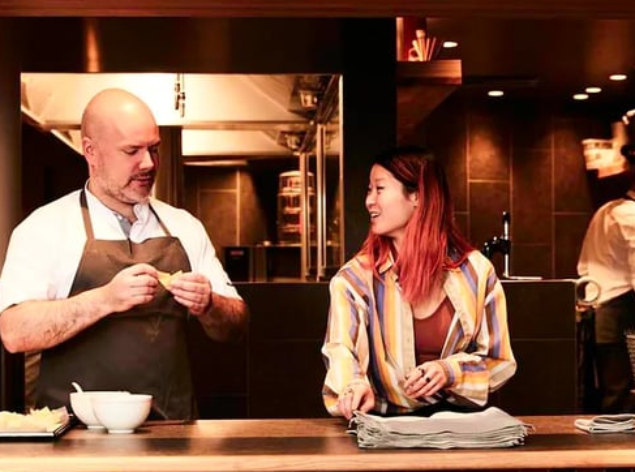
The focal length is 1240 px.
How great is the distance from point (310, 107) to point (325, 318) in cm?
95

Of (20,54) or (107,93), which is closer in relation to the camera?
(107,93)

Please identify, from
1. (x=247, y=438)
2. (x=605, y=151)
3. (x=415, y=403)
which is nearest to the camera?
(x=247, y=438)

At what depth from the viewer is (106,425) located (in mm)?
2731

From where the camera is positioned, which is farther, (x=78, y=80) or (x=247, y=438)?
(x=78, y=80)

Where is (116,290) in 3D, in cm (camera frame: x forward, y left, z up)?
(330, 53, -14)

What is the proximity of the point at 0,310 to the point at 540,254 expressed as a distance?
7.45 metres

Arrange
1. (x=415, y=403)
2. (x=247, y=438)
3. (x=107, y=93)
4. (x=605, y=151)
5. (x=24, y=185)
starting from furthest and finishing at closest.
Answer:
1. (x=605, y=151)
2. (x=24, y=185)
3. (x=107, y=93)
4. (x=415, y=403)
5. (x=247, y=438)

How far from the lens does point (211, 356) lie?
5.20 meters

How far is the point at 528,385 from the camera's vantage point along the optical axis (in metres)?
5.51

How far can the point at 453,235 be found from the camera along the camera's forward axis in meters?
3.22

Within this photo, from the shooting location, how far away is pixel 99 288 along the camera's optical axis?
341 centimetres

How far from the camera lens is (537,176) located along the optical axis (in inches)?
411

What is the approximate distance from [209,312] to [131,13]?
1204mm

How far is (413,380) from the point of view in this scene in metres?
2.88

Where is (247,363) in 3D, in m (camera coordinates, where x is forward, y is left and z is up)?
(5.20, 0.29, -0.53)

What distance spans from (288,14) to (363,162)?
2.66m

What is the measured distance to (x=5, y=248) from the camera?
4.49 metres

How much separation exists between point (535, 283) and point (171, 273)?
2.37 metres

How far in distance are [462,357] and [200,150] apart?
264 centimetres

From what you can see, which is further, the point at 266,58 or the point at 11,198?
the point at 266,58

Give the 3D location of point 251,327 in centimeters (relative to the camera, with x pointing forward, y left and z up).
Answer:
(517, 28, -38)

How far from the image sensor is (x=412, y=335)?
3.10 metres
